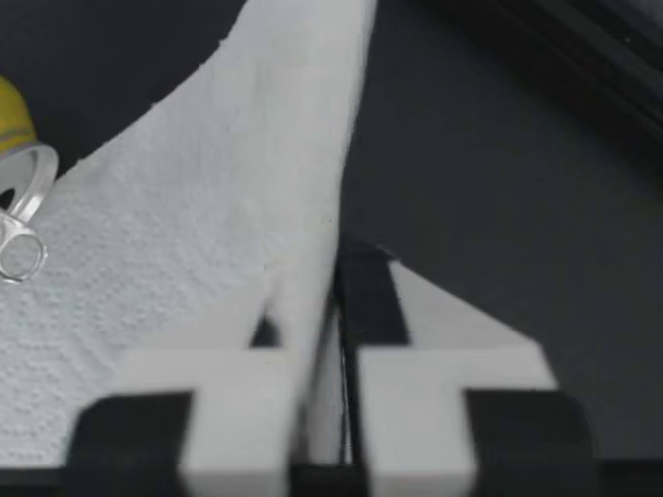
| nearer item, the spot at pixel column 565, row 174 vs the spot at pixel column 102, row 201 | The spot at pixel column 102, row 201 |
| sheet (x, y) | column 208, row 238 |
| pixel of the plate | Not found |
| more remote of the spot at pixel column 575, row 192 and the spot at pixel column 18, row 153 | The spot at pixel column 575, row 192 |
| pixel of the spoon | Can't see any spoon |
